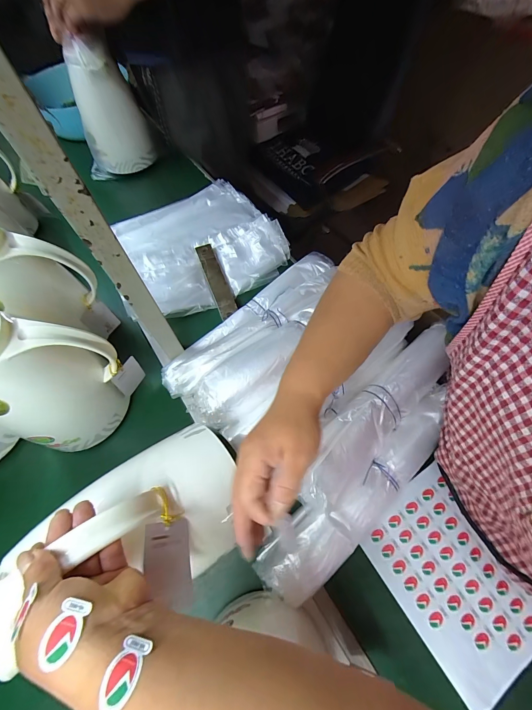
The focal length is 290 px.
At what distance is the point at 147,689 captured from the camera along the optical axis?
158mm

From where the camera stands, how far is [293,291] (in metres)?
0.55

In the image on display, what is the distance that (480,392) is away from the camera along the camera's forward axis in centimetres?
26.5

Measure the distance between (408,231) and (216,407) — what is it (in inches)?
12.72

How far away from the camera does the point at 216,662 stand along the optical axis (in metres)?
0.17

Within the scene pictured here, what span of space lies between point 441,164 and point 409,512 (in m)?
0.45

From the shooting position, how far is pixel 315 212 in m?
1.15

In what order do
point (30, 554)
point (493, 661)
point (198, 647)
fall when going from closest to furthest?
point (198, 647)
point (30, 554)
point (493, 661)

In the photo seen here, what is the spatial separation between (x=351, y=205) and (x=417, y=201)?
997mm

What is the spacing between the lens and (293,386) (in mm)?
291

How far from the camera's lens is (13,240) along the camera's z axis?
0.41 metres

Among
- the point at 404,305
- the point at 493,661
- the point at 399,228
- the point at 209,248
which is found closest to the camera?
the point at 399,228

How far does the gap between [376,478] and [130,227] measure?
2.549 feet

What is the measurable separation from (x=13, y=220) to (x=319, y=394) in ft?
2.35

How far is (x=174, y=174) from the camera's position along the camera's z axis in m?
0.87

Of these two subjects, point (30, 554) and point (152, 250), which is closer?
point (30, 554)

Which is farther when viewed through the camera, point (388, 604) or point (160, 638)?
point (388, 604)

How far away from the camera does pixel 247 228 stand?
68.1 centimetres

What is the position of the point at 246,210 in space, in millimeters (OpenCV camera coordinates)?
(-52, -382, 752)

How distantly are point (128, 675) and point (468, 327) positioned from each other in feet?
1.16

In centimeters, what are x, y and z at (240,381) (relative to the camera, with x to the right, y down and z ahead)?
(-3.7, 3.8, 43.3)

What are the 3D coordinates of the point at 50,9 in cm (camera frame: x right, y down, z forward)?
(-41.5, -66.8, 54.1)

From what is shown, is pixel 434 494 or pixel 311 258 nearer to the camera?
pixel 434 494
